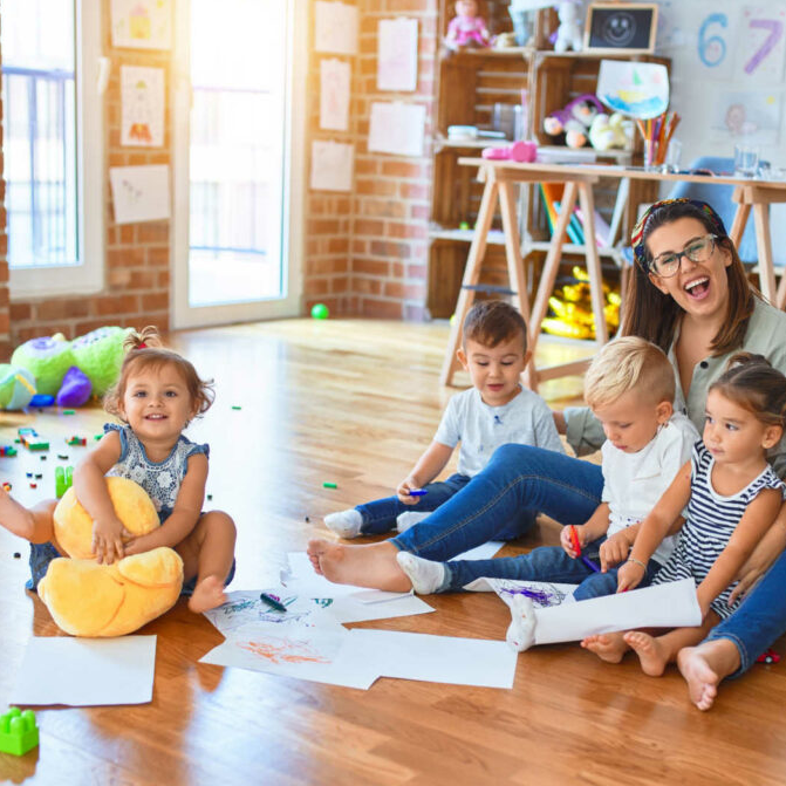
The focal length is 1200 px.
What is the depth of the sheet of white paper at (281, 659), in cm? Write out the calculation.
Edge pixels: (211, 650), (379, 676)
Real size ≈ 25.1 cm
Apparent size = √((379 − 211)² + (676 − 650)²) = 170 px
Distance from the camera = focal length × real size / apparent size = 1200 × 25.1 / 170 = 177.2 cm
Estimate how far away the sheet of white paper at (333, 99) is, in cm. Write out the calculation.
Edge pixels: (335, 58), (335, 131)
Real size ≈ 32.4 cm
Apparent size = 131 − 58 = 73 px
Distance from the camera = focal length × real size / apparent size = 1200 × 32.4 / 73 = 532.6 cm
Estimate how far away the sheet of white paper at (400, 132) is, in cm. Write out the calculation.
Edge pixels: (368, 128), (425, 128)
Real size ≈ 25.1 cm
Apparent size = 425 − 368 = 57 px
Distance from the camera = focal length × real size / apparent size = 1200 × 25.1 / 57 = 528.4 cm
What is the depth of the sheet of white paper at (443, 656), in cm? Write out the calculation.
Edge pixels: (352, 649), (516, 665)
Real size ≈ 24.7 cm
Apparent size = √((516 − 352)² + (665 − 649)²) = 165 px
Distance from the camera = focal length × real size / apparent size = 1200 × 24.7 / 165 = 179.6 cm
